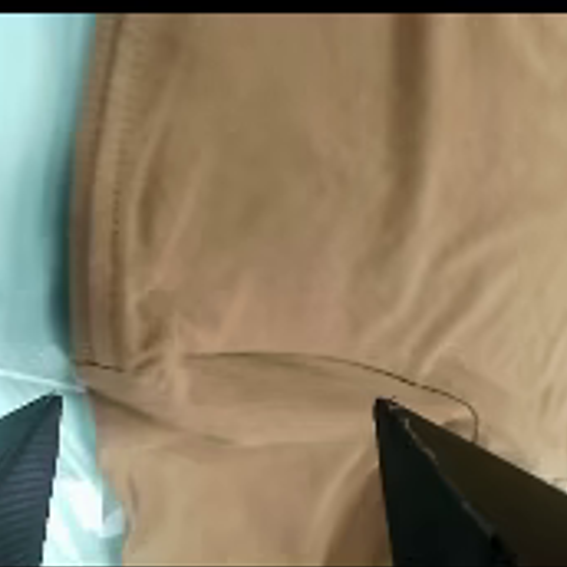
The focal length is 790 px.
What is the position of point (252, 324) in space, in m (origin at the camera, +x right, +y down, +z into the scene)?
(-0.009, 0.012, 0.237)

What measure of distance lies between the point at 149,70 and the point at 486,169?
15.2cm

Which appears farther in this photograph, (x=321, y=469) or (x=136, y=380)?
(x=321, y=469)

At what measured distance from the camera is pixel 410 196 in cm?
26.5

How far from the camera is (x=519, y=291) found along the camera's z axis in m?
0.35

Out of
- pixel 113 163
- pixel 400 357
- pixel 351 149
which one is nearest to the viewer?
pixel 113 163

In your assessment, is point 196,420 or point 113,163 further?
point 196,420

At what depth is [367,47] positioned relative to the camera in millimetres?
222

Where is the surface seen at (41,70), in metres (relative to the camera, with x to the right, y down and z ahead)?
(-0.049, -0.044, 0.160)

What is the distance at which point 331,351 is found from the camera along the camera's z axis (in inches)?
10.62

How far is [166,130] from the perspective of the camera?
0.614 feet

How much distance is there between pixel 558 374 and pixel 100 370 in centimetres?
28.9

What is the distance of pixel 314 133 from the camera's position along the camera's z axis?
22.2 centimetres

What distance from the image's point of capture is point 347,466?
31.1 cm

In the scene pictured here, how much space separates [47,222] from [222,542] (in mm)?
147

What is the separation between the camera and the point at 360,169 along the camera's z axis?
242 mm

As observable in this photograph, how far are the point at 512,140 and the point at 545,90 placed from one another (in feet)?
0.07

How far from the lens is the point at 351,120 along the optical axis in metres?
0.23

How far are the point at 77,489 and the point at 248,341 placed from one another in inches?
2.59

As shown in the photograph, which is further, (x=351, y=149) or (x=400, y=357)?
(x=400, y=357)

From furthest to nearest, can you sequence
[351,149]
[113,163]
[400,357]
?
[400,357]
[351,149]
[113,163]

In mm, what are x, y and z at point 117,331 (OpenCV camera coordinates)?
(-43, 12, 201)

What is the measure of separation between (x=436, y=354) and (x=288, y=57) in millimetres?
158
